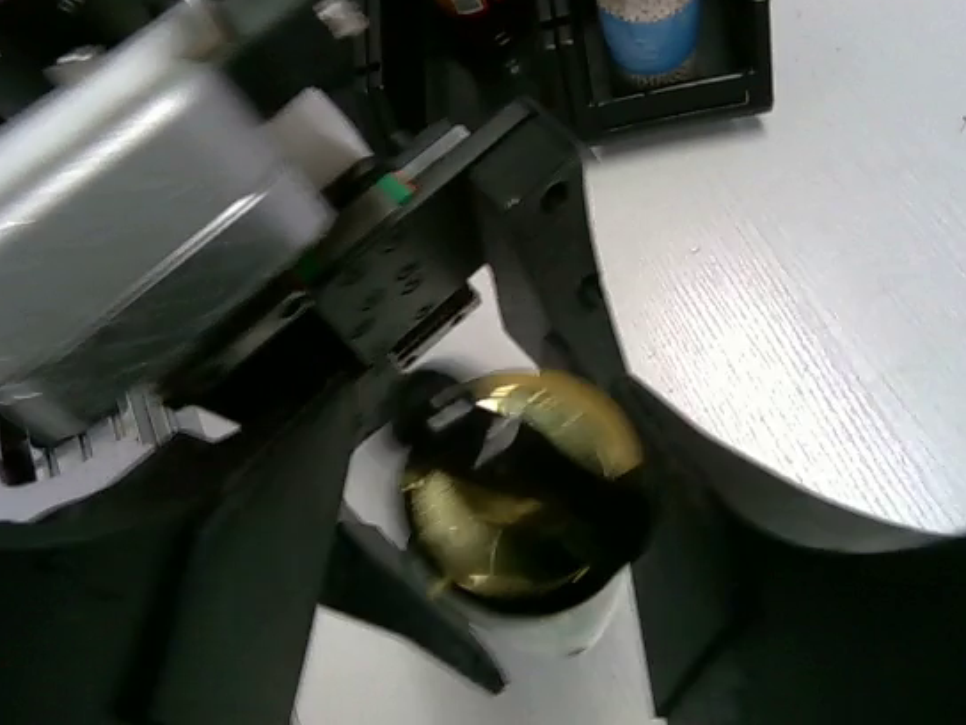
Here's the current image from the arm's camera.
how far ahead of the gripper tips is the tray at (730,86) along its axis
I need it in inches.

11.3 inches in the pointing direction.

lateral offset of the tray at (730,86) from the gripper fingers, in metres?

Around 0.136 metres to the right.

